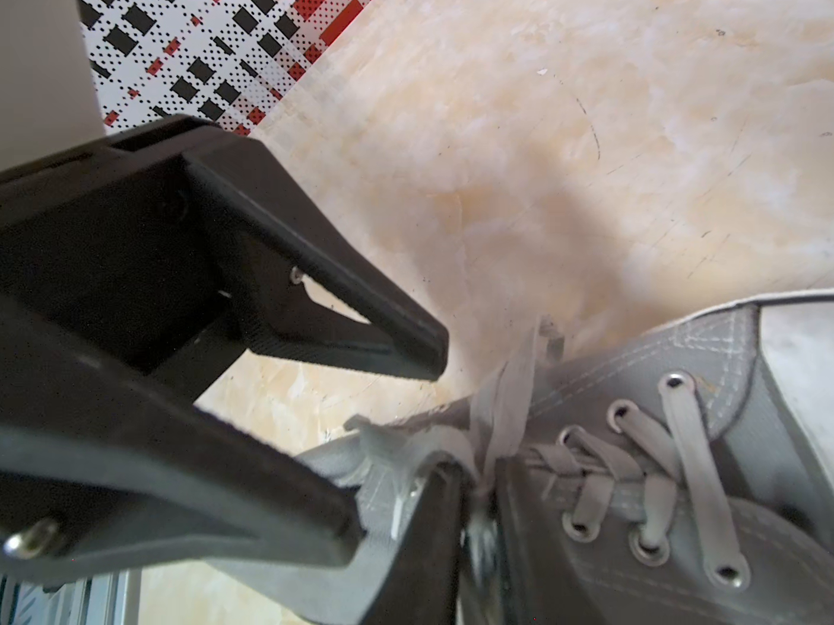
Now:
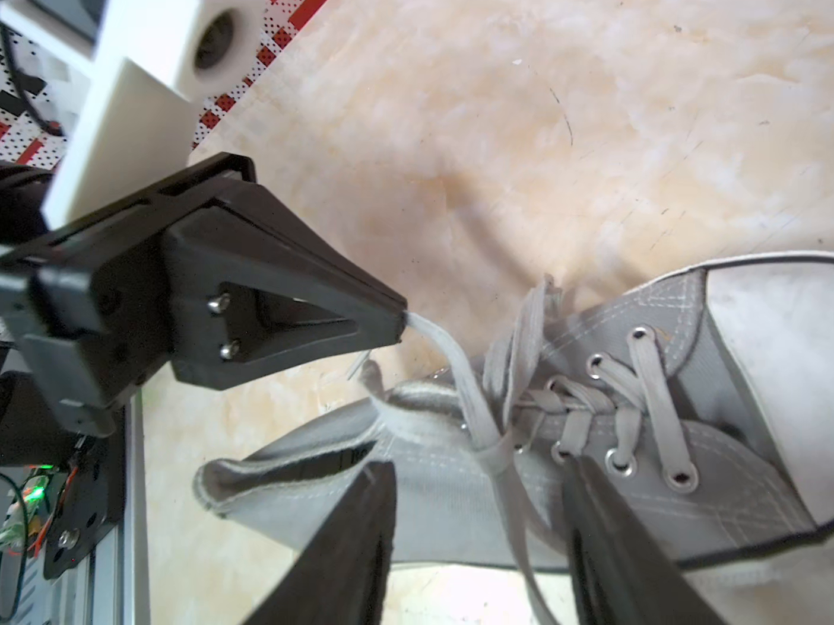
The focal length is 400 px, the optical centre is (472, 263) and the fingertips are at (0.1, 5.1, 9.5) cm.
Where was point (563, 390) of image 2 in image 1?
[579, 446]
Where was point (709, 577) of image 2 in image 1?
out of view
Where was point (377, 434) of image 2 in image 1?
[362, 479]
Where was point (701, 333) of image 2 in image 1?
[754, 387]
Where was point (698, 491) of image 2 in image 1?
[749, 594]
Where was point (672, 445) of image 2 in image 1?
[717, 528]
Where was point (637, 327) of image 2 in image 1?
[672, 373]
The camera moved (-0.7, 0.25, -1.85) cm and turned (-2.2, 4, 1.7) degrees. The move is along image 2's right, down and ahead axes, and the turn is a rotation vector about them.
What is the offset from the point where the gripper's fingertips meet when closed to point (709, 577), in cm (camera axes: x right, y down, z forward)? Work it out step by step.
Same point in image 1: out of view, so can't triangulate
Estimated depth ≈ 11.7 cm
Right of the camera ≈ 7.0 cm
Down from the camera ≈ 8.6 cm
From the fingertips = (right, down, depth) − fingertips = (7.0, 8.6, 11.7) − (0.1, 5.1, 9.5) = (6.9, 3.5, 2.2) cm
Would the fingertips close on that exact spot? no
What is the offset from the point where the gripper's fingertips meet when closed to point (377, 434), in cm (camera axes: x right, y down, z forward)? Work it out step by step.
Same point in image 1: (362, 479)
Lens distortion: small
Corrected for the turn = (362, 479) rotated by (2.2, -4, -1.7) degrees = (340, 467)
Disparity in x = 340 − 377 = -37 px
Pixels from centre = 340 − 472 = -132 px
Depth = (focal length × move right − pixels from centre × move ahead) ÷ disparity = (400 × (-0.7) − (-132) × (-1.85)) ÷ (-37) = (-280 − 244.2) ÷ (-37) = -524.2 ÷ (-37) = 14.2 cm
Right of the camera ≈ -3.4 cm
Down from the camera ≈ 5.7 cm
From the fingertips = (right, down, depth) − fingertips = (-3.4, 5.7, 14.2) − (0.1, 5.1, 9.5) = (-3.5, 0.6, 4.7) cm
Would the fingertips close on that exact spot? no
